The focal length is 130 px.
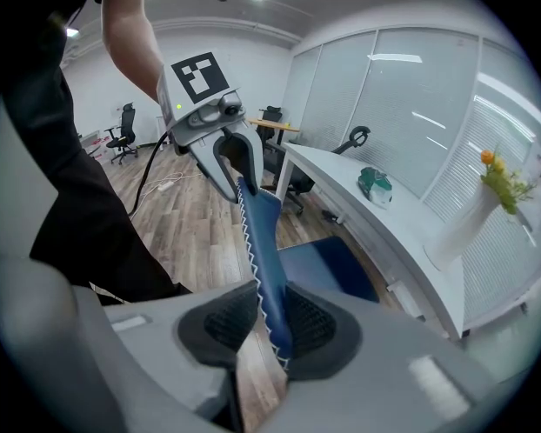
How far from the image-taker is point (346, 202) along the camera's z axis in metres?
0.39

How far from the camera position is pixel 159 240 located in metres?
0.89

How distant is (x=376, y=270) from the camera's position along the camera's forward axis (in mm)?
1057

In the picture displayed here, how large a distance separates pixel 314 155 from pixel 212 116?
24.15 inches

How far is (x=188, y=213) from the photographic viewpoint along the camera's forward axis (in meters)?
1.17

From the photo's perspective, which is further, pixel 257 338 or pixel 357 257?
pixel 357 257

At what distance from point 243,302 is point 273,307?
27 millimetres

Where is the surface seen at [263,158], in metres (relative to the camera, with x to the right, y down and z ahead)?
(-0.066, -0.573, 1.237)

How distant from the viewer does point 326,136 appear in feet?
5.30

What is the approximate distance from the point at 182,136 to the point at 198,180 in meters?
1.74

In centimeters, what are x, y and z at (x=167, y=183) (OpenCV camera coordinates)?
(-132.1, -43.1, 141.3)

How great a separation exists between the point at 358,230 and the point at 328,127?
1457 mm

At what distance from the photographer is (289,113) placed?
2.40 metres

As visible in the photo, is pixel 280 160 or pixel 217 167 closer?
pixel 217 167

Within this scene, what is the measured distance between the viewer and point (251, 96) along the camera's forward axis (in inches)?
96.11

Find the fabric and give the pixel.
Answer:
(263, 247)

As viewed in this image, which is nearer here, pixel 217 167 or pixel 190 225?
pixel 217 167

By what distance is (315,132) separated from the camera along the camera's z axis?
1813 millimetres
